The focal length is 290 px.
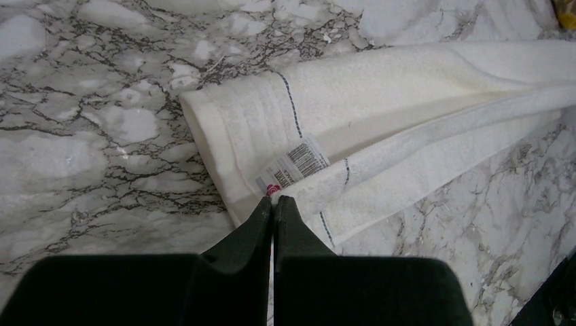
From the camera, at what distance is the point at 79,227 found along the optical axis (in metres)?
0.165

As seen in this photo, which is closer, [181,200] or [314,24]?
[181,200]

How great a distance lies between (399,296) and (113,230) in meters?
0.185

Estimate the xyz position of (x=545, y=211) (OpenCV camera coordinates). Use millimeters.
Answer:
(406, 71, 464)

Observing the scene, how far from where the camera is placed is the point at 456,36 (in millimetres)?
360

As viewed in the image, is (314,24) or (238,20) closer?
(238,20)

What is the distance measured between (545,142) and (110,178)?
604 millimetres

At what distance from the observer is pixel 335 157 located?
0.241 meters

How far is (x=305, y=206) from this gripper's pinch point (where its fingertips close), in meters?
0.032

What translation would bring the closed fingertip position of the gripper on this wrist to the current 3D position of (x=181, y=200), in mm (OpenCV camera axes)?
(-65, 4, 44)

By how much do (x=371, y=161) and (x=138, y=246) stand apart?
15.8 centimetres

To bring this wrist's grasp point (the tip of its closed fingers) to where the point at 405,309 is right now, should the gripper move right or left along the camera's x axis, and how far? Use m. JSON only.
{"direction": "right", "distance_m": 0.019}

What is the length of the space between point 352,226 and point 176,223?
14.7 centimetres

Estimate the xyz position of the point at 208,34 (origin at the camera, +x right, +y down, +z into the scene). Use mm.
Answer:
(-58, -93, 206)

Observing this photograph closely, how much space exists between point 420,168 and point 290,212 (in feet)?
0.762

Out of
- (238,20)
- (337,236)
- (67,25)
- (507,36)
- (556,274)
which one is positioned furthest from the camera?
(556,274)

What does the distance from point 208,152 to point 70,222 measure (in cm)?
8.6

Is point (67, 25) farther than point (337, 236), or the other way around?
point (337, 236)

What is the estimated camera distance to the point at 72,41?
167 millimetres

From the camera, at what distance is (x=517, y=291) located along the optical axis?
40.9 cm

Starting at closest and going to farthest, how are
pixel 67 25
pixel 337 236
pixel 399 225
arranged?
pixel 67 25
pixel 337 236
pixel 399 225

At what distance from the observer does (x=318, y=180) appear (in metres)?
0.175

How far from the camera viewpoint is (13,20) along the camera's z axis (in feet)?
0.509

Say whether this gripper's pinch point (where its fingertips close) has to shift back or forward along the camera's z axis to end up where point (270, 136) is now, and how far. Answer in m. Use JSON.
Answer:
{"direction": "forward", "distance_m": 0.066}

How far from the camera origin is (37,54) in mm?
159

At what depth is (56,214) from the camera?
0.526ft

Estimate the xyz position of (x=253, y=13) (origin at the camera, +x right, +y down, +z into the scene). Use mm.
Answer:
(-29, -117, 224)
